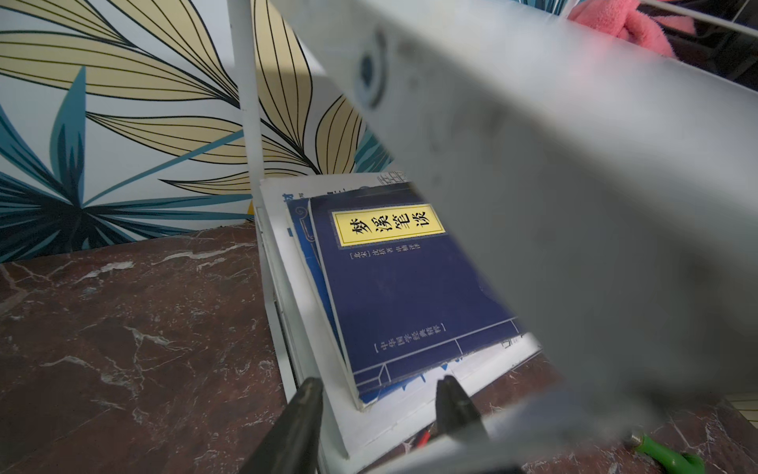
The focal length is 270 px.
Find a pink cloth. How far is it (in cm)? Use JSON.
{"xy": [614, 17], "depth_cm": 24.6}
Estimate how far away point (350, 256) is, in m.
0.184
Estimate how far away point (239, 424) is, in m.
0.277
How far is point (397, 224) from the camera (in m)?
0.216
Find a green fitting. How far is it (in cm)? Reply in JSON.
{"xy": [677, 459], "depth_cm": 34.2}
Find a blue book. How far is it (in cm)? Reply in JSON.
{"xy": [417, 311], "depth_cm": 17.1}
